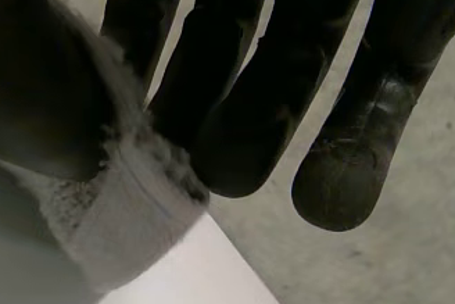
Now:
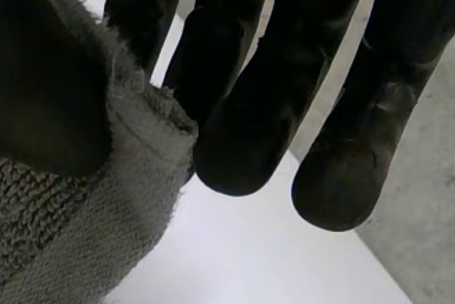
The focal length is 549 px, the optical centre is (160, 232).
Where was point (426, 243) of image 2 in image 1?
out of view
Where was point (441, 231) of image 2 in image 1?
[346, 297]
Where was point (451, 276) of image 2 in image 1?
out of view
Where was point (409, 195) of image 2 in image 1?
[319, 265]
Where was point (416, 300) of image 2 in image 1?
out of view
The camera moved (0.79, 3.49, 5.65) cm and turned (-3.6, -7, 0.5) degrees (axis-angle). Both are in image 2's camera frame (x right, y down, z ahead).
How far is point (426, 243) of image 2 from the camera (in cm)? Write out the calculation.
Same point in image 1: out of view, so can't triangulate
Depth by eye ≈ 55.5 cm
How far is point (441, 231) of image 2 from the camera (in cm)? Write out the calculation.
Same point in image 1: (346, 297)
Lens distortion: small
Without the rotation = (346, 297) rotated by (3.6, 7, -0.5) degrees = (424, 263)
Parallax in y = 263 - 231 = 32 px
Pixels from centre = 263 - 232 = 31 px
Depth = (focal length · move down - pixels from centre · move ahead) / parallax = (549 · 3.49 - 31 · 5.65) / 32 = (1916.01 - 175.15) / 32 = 1740.86 / 32 = 54.4 cm
